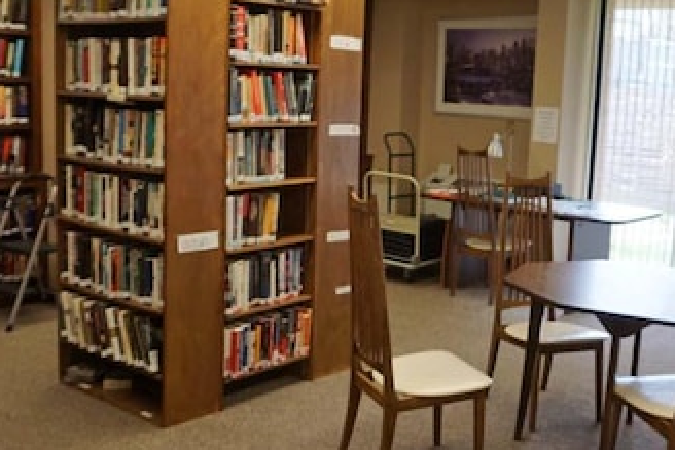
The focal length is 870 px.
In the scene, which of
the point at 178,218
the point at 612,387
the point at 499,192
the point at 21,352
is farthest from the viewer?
the point at 499,192

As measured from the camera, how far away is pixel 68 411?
4099 millimetres

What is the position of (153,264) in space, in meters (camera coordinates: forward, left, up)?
(3.94, 0.81, -0.17)

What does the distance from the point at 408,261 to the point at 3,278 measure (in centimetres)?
284

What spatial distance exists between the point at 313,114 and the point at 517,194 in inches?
62.6

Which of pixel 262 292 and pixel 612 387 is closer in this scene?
pixel 612 387

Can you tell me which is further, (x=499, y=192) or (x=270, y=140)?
(x=499, y=192)

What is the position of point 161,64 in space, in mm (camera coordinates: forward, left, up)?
(3747, 737, 679)

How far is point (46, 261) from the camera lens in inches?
239

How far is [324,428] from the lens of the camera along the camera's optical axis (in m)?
3.91

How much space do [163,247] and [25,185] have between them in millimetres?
2528

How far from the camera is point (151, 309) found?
3951 millimetres

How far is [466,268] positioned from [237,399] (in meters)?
3.10

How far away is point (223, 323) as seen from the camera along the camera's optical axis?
409 cm

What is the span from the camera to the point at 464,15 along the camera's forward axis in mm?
7970

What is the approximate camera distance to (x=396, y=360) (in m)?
3.54

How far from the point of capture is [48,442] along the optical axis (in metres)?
3.77

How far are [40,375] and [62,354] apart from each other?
0.66 feet

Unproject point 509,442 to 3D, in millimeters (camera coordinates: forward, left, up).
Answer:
(3792, -756, -956)

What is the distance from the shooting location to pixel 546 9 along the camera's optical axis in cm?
679

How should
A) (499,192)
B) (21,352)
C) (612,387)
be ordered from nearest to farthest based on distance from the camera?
(612,387), (21,352), (499,192)

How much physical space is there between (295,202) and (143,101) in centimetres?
95

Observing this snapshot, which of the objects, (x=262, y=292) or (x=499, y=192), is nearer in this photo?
(x=262, y=292)
